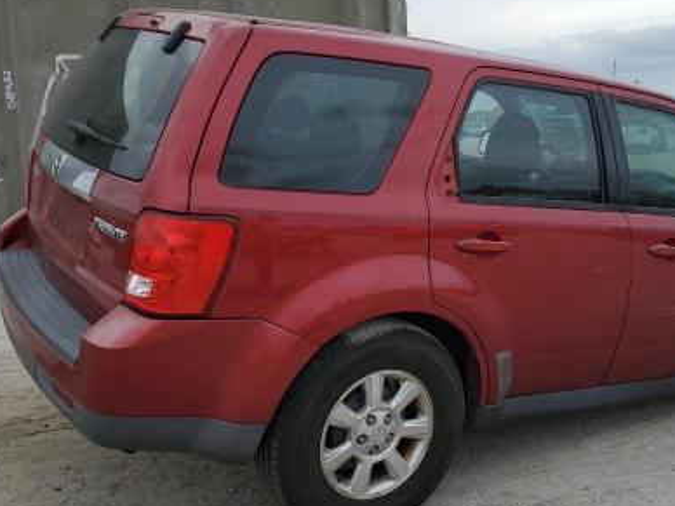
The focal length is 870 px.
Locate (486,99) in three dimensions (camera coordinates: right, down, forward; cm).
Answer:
(57, -58, 327)

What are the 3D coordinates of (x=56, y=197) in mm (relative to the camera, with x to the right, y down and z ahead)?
(-1074, -213, 3461)

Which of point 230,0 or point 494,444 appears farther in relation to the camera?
point 230,0

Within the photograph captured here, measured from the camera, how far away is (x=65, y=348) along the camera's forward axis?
9.69 ft

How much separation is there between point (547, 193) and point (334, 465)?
1.35 m

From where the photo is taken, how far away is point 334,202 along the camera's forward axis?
2.89 m

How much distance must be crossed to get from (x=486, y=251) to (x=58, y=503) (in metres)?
1.89

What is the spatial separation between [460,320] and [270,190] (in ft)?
2.85

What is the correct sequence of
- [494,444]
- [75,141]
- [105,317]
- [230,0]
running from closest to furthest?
[105,317] < [75,141] < [494,444] < [230,0]

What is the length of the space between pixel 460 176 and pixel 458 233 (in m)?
0.22

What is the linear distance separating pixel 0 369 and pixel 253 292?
2.91 metres

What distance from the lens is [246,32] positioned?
2841 mm

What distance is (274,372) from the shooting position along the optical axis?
279 centimetres

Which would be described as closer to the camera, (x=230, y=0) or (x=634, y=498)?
(x=634, y=498)

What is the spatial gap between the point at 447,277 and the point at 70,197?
1.41 m

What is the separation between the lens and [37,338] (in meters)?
3.11

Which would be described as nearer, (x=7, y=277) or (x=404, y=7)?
(x=7, y=277)

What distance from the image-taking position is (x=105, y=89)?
334 centimetres

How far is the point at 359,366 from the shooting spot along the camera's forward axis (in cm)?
292

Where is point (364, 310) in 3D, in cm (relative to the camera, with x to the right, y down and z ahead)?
(9, 19, 291)

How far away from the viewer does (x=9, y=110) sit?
28.7 feet

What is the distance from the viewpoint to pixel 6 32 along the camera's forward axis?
8600 mm

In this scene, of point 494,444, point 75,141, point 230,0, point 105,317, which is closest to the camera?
point 105,317
